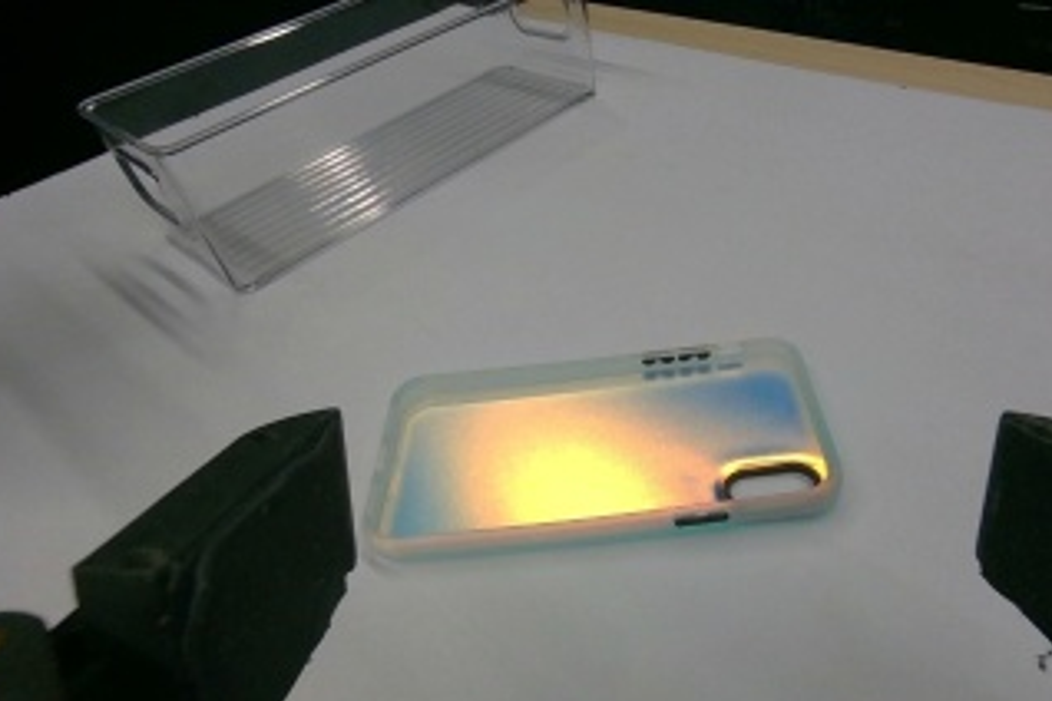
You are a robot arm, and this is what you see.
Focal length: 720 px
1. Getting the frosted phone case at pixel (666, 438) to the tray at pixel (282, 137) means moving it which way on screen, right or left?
left
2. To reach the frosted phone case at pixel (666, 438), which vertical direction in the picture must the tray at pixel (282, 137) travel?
down
